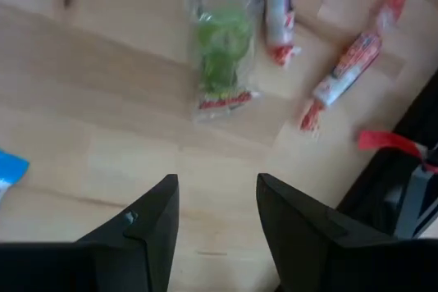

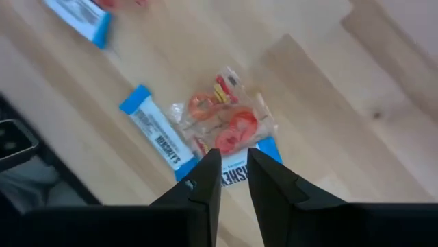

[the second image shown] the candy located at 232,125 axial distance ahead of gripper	3.5 in
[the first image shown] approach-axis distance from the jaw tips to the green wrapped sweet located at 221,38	1.6 in
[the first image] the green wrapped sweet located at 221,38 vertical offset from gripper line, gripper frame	Up: 2.3 in
